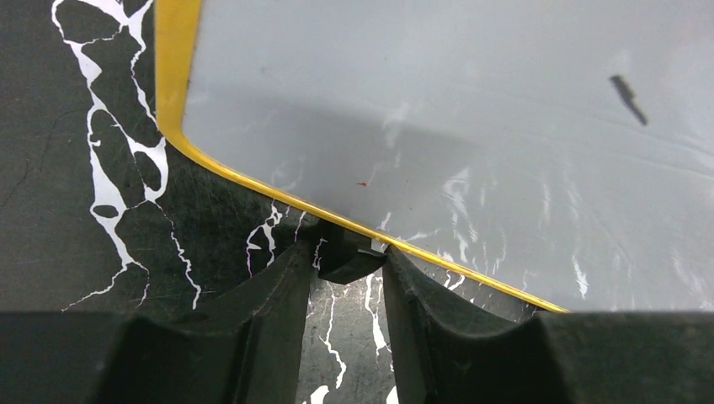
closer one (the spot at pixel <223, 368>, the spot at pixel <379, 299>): The spot at pixel <223, 368>
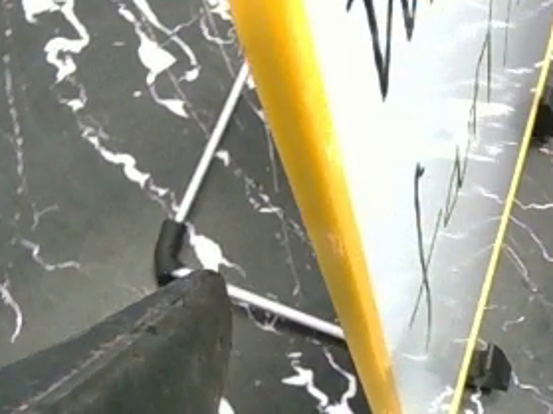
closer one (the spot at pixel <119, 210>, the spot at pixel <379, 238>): The spot at pixel <379, 238>
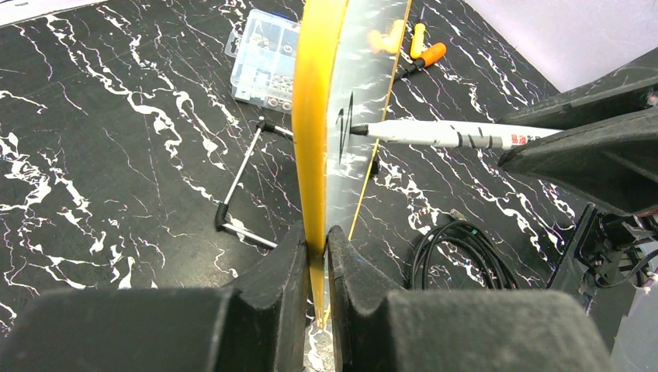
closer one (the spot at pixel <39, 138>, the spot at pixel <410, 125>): The spot at pixel <410, 125>
